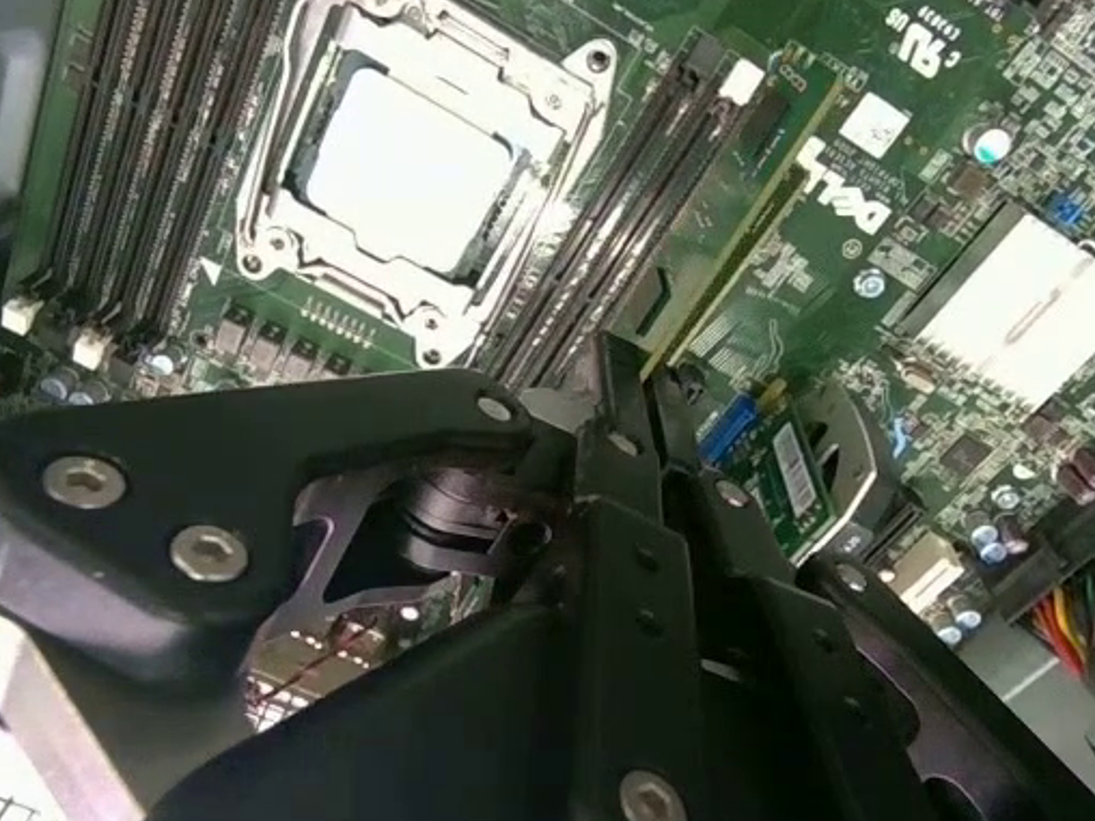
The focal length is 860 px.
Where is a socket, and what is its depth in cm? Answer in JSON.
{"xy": [419, 149], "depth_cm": 21.2}
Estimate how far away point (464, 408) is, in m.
0.11
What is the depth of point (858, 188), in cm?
21.8
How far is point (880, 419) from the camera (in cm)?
25.3
